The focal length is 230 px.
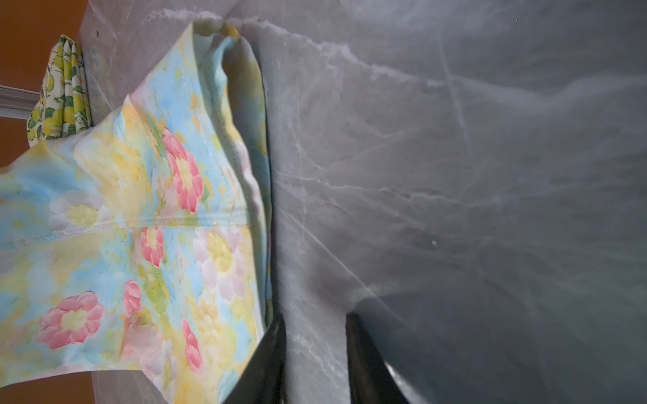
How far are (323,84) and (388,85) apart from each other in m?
0.03

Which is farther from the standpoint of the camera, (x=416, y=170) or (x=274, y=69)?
(x=274, y=69)

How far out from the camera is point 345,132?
0.09 metres

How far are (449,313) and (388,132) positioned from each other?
2.45 inches

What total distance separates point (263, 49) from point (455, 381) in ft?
0.51

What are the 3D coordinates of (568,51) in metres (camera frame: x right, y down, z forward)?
(0.064, -0.034, 0.057)

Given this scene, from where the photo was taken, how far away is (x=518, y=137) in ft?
0.21

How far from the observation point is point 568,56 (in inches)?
2.25

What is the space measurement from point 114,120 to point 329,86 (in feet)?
0.57

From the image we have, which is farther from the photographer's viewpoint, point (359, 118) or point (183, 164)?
point (183, 164)

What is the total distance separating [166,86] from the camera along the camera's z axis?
0.391ft

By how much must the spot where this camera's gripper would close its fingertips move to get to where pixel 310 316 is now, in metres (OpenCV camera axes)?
(-0.002, 0.005, 0.016)

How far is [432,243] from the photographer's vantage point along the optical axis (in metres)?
0.08

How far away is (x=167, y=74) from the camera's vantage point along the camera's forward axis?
0.12 metres

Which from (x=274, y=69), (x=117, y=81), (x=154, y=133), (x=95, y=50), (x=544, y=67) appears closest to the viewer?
(x=544, y=67)

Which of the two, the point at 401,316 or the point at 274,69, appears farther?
the point at 274,69

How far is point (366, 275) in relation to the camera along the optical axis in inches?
3.63

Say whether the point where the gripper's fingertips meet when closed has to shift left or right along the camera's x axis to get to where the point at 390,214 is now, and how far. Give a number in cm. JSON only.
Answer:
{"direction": "right", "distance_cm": 2.9}

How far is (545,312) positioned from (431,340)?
34 mm

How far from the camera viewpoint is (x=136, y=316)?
8.84 inches

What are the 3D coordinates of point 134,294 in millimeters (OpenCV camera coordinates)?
(-181, 92, 226)

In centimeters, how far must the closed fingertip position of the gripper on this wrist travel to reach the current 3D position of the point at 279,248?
4.0

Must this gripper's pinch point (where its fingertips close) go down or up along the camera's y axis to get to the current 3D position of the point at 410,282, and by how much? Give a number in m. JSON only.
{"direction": "up", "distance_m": 0.021}

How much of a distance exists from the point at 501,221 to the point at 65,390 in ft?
2.37

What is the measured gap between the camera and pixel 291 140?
4.34 inches

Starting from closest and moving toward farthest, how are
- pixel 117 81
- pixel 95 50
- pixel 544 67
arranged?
1. pixel 544 67
2. pixel 117 81
3. pixel 95 50

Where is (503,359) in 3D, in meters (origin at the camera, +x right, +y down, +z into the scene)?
(0.057, 0.046, 0.068)
